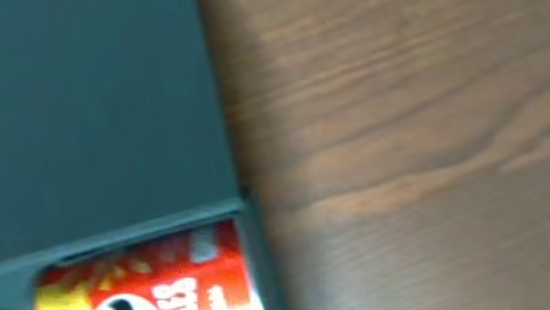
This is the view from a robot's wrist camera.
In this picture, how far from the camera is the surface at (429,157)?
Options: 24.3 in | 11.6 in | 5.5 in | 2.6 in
11.6 in
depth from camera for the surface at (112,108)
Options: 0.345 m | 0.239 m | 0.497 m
0.239 m
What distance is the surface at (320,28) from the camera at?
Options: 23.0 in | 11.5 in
11.5 in
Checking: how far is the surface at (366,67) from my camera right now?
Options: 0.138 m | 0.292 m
0.292 m
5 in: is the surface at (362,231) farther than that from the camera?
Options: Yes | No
Yes
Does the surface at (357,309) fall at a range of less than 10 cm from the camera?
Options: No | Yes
No
